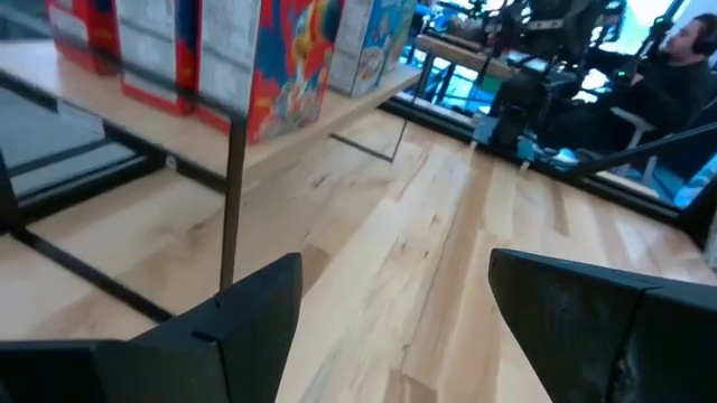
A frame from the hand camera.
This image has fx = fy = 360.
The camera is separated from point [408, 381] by 27.8 cm.
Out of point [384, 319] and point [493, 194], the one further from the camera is point [493, 194].
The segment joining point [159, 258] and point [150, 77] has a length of 17.2 cm.
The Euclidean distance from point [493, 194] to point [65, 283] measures 54.7 cm.
